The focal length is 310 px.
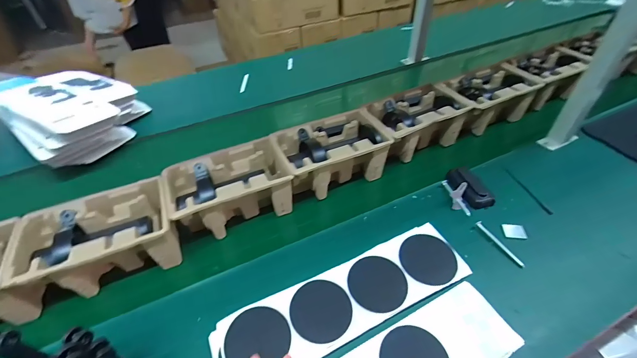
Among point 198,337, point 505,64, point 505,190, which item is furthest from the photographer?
point 505,64

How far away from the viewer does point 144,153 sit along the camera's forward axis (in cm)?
96.8

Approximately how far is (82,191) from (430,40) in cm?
120.0

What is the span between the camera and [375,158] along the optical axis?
0.656m

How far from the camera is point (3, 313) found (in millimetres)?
469

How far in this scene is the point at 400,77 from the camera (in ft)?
6.161

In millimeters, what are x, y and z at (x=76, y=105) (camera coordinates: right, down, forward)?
(-633, -191, 807)

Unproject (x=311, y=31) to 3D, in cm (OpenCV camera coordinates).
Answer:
(-4.3, -84.9, 177.2)

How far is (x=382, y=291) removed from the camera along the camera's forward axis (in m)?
0.495

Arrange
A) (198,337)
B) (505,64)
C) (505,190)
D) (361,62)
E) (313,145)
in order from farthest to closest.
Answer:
(361,62) → (505,64) → (505,190) → (313,145) → (198,337)

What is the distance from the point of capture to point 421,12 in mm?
1053

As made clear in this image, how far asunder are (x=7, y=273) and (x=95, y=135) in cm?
43.3

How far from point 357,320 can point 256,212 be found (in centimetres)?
29.3

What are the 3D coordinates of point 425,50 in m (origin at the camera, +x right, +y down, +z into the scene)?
(0.380, -0.458, 1.097)

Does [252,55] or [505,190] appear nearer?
[505,190]

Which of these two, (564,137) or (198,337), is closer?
(198,337)

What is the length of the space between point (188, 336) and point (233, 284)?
0.096 metres

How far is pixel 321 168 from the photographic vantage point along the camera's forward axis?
1.959ft

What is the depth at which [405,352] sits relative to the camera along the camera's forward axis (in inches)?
17.04

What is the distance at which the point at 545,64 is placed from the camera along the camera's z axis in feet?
3.046

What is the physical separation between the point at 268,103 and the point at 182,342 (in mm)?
773

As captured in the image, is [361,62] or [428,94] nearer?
[428,94]

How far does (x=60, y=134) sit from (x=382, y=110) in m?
0.744
